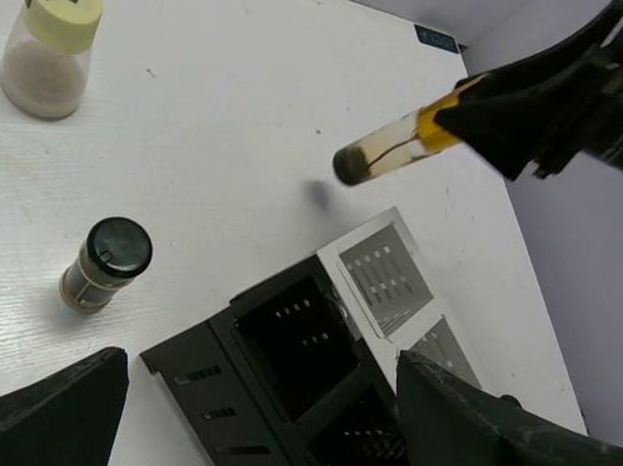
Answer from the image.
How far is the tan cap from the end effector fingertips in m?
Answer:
0.301
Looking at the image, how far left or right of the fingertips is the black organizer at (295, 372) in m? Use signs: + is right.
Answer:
0.020
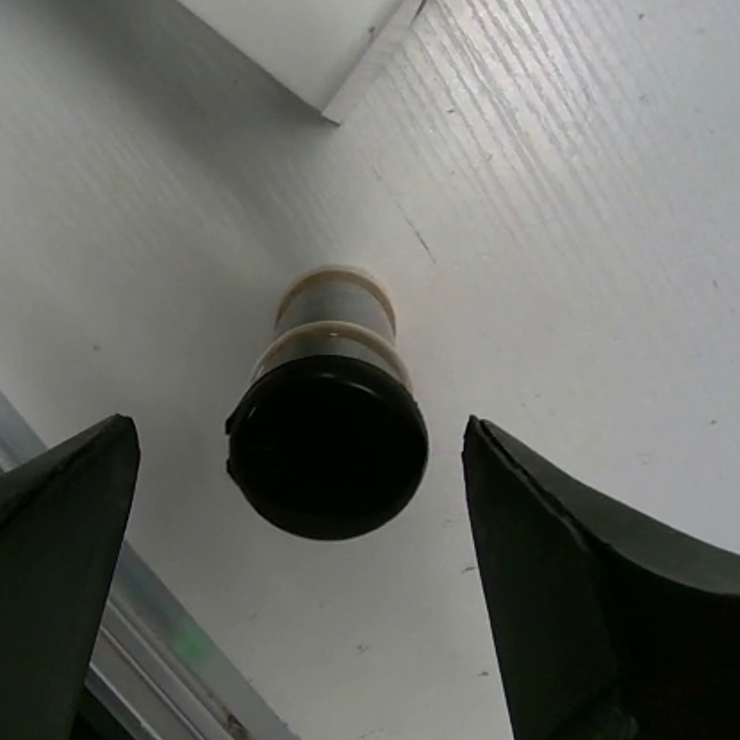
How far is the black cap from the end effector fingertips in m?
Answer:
0.012
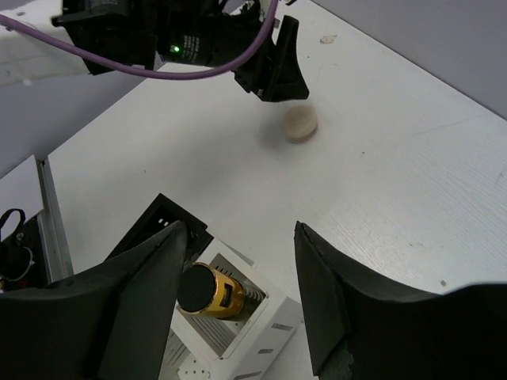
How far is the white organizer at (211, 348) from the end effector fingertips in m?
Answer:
0.204
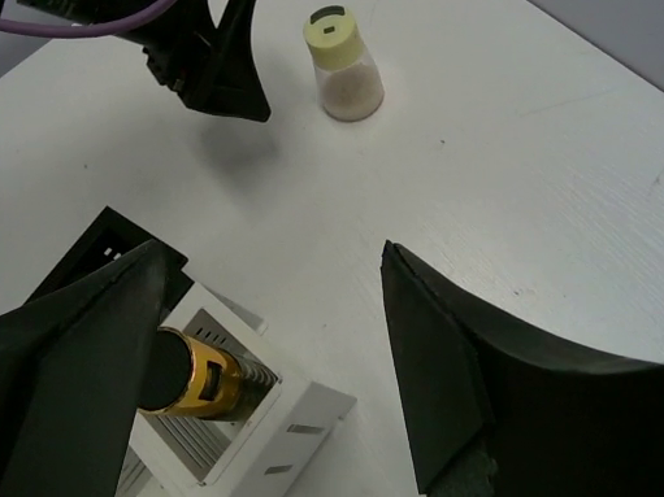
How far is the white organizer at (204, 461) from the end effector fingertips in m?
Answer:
0.215
